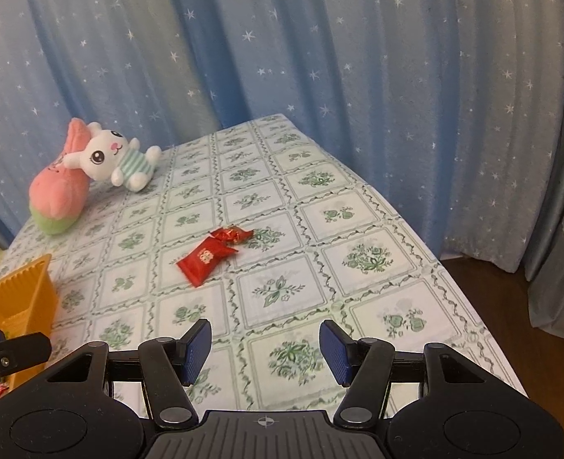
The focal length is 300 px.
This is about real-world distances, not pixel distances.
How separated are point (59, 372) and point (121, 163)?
57.4 cm

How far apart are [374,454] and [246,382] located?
22.7 centimetres

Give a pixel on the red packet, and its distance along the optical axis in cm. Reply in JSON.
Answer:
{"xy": [204, 262], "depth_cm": 35.2}

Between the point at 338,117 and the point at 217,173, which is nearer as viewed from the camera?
the point at 217,173

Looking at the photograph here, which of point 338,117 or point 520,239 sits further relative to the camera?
point 520,239

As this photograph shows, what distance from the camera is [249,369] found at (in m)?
0.254

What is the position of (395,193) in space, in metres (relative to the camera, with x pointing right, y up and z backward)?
(0.361, 0.118, -0.935)

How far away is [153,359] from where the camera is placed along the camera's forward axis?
0.077 metres

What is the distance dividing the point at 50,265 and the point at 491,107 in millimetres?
1244

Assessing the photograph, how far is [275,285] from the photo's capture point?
0.325 metres

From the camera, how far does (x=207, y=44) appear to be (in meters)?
0.673

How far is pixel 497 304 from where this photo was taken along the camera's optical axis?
100.5cm

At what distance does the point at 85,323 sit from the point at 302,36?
777 millimetres

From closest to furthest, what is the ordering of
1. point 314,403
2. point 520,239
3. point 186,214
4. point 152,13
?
point 314,403, point 186,214, point 152,13, point 520,239

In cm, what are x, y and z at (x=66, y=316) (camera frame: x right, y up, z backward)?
(-30.9, -12.0, -35.1)

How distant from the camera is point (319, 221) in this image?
39.1 cm

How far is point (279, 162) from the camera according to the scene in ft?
1.723

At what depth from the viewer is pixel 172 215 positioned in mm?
471
